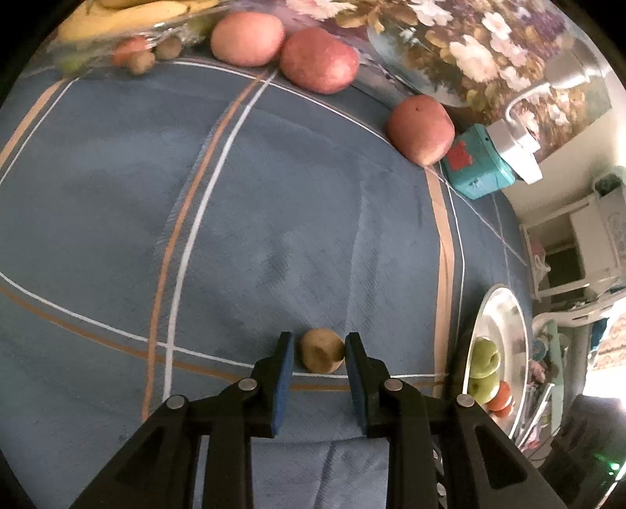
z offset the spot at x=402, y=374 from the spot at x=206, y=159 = 3.5 cm
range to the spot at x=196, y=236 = 11.7 cm
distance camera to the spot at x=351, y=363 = 9.9 cm
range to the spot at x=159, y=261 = 10.5 cm
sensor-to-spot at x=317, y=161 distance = 16.5 cm
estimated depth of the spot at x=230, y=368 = 11.2 cm
